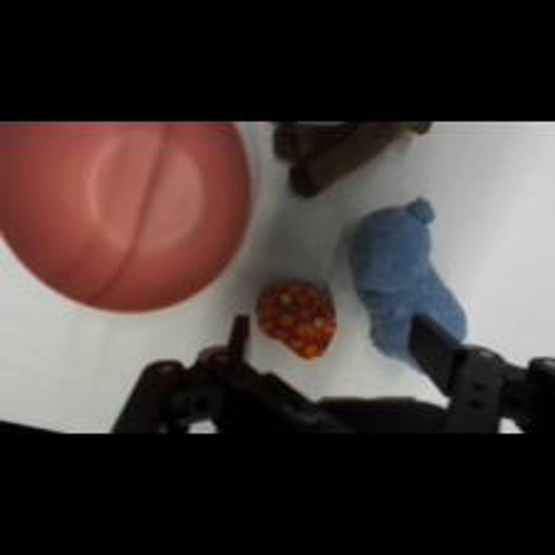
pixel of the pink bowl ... <117, 211>
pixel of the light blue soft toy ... <402, 283>
